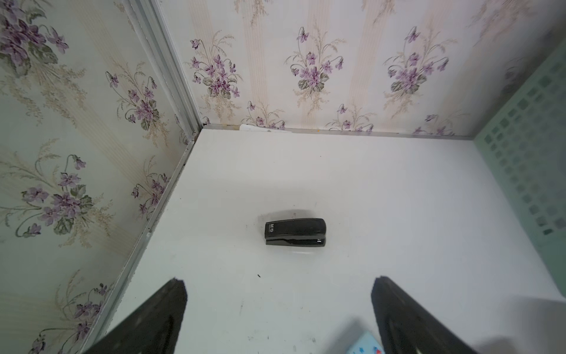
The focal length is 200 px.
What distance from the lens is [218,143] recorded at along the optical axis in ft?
1.666

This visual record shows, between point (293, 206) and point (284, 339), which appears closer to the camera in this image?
point (284, 339)

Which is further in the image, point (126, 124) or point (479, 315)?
point (126, 124)

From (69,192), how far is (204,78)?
33.9 centimetres

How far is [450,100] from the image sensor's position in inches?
18.17

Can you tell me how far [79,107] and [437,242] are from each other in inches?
23.88

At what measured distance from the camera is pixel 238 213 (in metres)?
0.388

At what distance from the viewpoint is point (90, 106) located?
1.020ft

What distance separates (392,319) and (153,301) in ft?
0.312

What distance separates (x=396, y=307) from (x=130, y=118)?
478 mm

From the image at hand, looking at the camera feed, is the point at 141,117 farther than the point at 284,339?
Yes

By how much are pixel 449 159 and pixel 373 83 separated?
234 mm

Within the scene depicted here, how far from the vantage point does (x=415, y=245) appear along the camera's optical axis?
33.7cm

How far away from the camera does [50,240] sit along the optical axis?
26.7 centimetres

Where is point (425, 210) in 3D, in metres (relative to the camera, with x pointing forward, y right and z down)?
(0.375, 0.278, 0.063)

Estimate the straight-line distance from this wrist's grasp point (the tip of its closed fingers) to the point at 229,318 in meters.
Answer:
0.250

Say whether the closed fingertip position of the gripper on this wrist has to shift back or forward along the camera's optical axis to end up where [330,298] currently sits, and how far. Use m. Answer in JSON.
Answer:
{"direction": "forward", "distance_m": 0.200}

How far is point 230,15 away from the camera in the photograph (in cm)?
39.2

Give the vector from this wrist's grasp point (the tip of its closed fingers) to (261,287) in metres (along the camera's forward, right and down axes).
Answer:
(0.213, -0.029, 0.114)

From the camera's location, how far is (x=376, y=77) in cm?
44.6

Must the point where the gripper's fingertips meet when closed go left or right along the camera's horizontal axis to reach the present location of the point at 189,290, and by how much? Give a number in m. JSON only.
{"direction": "left", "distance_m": 0.140}

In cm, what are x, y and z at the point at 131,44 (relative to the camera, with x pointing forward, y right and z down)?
(37.7, -28.1, -23.3)

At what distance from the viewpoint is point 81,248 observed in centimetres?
30.5

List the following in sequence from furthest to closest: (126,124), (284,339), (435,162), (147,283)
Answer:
(435,162)
(126,124)
(147,283)
(284,339)

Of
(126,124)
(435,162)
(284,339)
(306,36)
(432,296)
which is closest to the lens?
(284,339)

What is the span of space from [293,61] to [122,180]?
413 millimetres

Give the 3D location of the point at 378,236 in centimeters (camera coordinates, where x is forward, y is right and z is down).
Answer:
(34.9, 17.5, 10.1)
